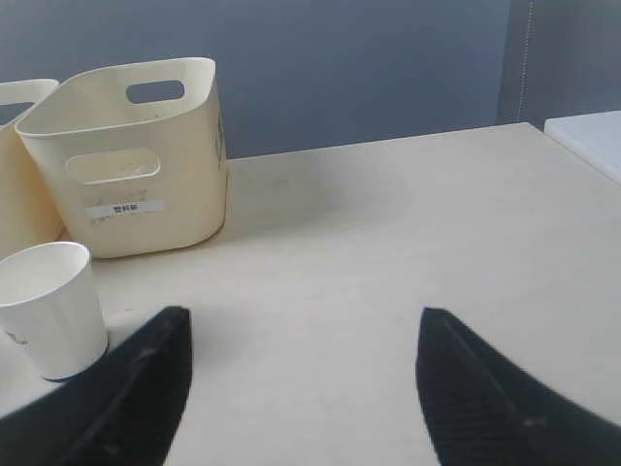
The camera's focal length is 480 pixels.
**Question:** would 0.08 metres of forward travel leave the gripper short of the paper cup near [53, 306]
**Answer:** yes

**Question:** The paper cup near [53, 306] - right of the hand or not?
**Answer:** no

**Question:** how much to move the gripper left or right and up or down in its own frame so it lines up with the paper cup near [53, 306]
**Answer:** left 0.167 metres / down 0.098 metres

